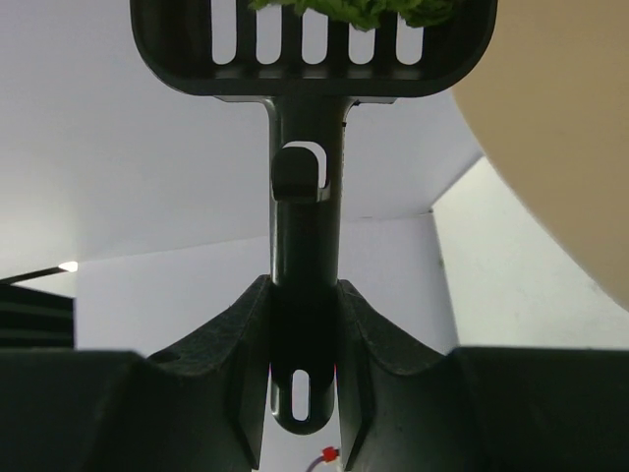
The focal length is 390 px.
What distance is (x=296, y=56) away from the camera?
123 mm

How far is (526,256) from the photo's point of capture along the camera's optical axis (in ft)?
1.957

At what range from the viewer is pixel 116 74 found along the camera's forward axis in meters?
0.388

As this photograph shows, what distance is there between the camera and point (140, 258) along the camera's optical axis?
3.224ft

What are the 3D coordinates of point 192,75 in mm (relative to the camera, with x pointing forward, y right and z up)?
(119, -37, 49)

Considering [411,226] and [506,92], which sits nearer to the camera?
[506,92]

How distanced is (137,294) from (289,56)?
3.166ft

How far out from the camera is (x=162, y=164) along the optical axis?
576mm

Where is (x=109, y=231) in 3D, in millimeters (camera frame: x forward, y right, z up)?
(803, -424, 6)

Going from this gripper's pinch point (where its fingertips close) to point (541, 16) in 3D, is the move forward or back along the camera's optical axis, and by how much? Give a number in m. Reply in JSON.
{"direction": "forward", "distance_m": 0.024}

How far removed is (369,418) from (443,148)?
68.4cm

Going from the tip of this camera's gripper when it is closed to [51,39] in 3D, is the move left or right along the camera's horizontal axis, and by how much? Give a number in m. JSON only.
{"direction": "left", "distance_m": 0.227}

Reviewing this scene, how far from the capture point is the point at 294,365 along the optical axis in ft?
0.418

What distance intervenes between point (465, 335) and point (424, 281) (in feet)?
0.607

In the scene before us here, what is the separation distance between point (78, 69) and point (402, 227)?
0.832 m

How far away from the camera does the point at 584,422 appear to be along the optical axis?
30 millimetres

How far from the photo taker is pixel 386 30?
120 millimetres

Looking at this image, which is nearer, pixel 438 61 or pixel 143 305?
pixel 438 61

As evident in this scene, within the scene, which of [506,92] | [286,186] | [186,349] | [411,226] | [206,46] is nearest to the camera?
[186,349]

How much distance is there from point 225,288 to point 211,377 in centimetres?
95.5

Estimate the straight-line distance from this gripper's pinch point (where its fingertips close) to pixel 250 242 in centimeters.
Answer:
87.0

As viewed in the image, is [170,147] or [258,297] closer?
[258,297]

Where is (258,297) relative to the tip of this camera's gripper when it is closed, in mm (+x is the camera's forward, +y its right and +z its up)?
(-33, -13, 0)

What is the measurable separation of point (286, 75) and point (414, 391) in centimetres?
9.7

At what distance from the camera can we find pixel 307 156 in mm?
108

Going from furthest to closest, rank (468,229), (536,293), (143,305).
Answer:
1. (143,305)
2. (468,229)
3. (536,293)

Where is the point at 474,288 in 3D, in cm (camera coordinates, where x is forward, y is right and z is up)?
(79.4, 33.3, -11.1)
